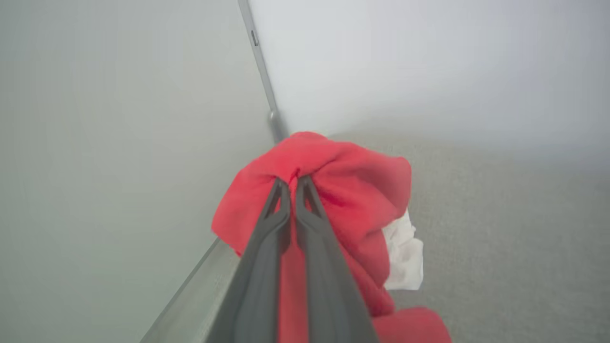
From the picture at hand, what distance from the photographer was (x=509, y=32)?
0.352m

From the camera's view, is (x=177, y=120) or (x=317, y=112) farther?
(x=317, y=112)

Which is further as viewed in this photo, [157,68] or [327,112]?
[327,112]

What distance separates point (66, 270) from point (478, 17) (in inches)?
29.18

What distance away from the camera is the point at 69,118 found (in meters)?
0.291

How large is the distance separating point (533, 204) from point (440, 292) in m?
0.196

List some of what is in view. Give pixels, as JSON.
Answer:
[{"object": "garment", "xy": [342, 191]}]

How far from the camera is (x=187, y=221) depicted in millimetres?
503

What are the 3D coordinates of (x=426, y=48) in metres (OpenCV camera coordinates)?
(0.234, -0.217, 0.429)

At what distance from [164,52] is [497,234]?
55.9cm

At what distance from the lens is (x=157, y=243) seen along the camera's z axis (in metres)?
0.448

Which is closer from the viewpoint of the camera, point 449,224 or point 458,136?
point 449,224

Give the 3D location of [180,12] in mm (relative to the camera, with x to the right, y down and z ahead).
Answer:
(-209, -259, 387)

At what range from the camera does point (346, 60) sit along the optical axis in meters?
0.525

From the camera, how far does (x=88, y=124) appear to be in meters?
0.311

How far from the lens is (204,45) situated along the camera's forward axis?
44.5cm

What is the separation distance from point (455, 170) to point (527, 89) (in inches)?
8.14

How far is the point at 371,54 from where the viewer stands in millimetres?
488
